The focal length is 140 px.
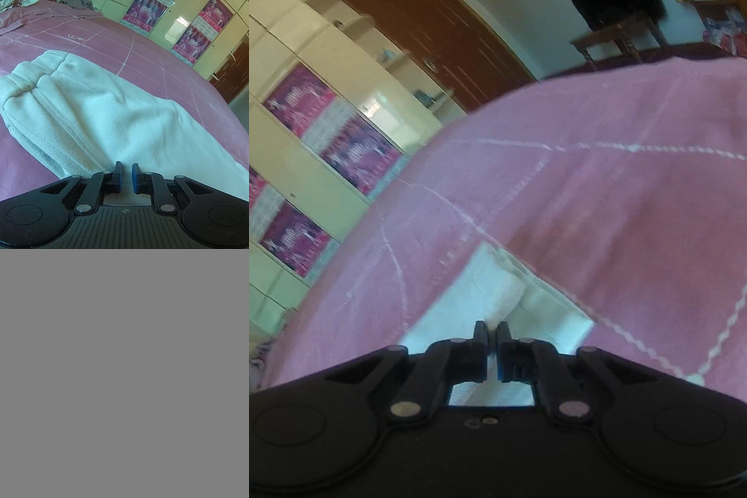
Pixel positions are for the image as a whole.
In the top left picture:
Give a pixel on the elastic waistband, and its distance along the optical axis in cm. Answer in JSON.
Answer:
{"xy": [35, 76], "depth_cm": 13.8}

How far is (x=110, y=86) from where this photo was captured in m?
0.241

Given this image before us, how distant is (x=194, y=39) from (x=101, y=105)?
80.19 inches

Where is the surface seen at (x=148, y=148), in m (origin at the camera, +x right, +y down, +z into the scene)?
(0.032, 0.032, 0.192)

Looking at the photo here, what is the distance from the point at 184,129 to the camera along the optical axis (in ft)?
0.990

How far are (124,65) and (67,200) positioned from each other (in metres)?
0.405

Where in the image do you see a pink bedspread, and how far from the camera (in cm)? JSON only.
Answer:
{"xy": [145, 57], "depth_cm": 55.9}

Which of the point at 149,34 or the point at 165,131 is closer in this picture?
the point at 165,131

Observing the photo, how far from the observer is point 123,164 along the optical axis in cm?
15.7

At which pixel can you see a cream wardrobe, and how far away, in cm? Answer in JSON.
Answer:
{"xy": [164, 32], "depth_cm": 156.7}

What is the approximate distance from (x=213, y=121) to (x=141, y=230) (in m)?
0.601

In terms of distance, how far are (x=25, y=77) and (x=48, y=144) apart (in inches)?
3.38

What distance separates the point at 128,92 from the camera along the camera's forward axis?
0.882 feet

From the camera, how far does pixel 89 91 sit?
204mm

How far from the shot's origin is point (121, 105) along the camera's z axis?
212mm

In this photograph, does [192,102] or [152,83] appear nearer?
[152,83]

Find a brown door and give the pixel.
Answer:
(244,63)

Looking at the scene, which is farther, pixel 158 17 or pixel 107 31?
pixel 158 17

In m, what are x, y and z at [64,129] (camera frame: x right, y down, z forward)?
(-0.058, 0.004, 0.131)

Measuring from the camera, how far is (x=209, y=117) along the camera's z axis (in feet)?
1.699

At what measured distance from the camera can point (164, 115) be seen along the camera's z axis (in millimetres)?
275
